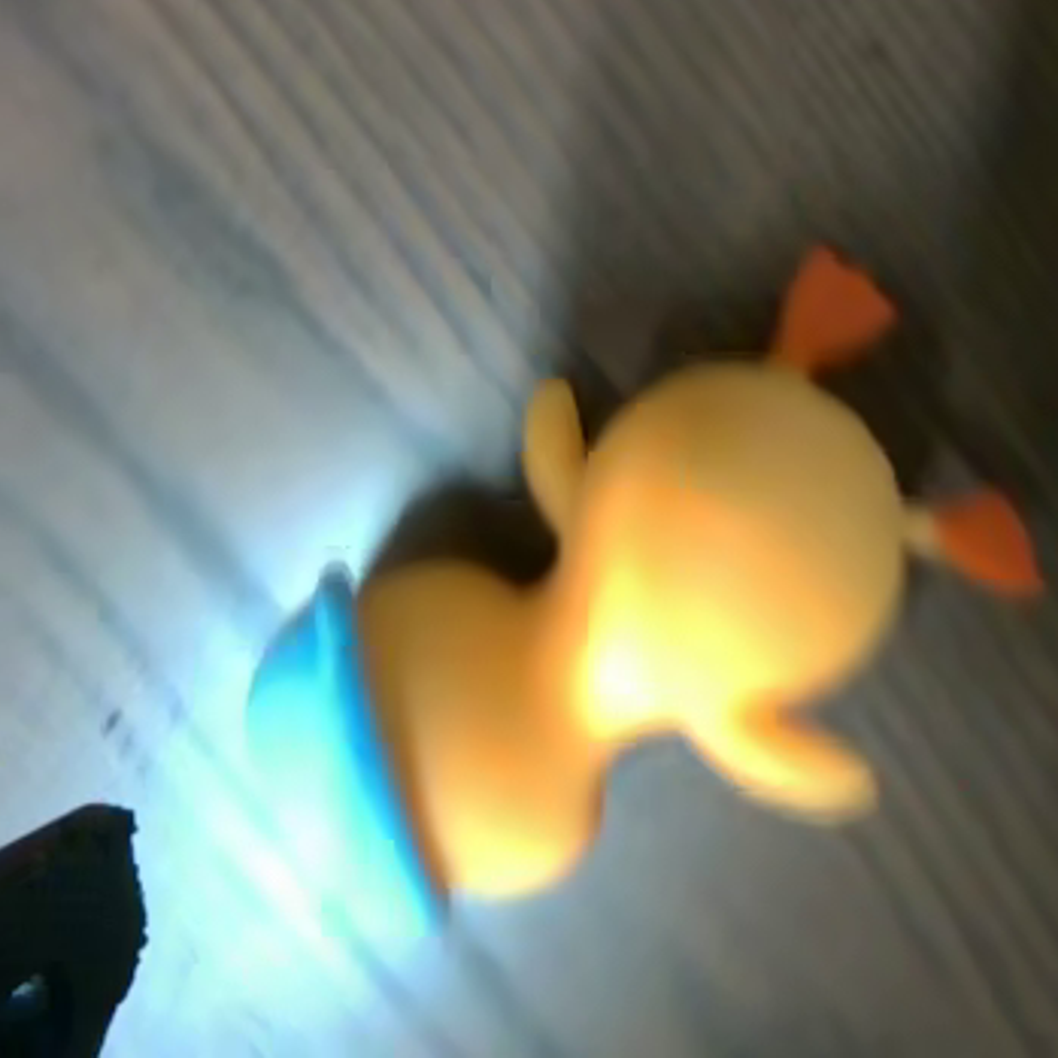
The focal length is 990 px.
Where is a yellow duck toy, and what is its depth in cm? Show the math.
Position in the image: (713, 604)
Edge pixels: (385, 753), (902, 500)
Span in pixels = √((902 − 385)² + (753 − 500)²) = 576 px
True span ≈ 8.1 cm
Depth = focal length × true span ÷ span in pixels = 990 × 8.1 ÷ 576 = 13.9 cm
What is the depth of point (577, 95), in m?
0.159
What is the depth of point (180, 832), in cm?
19.1
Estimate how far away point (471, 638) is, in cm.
14.4
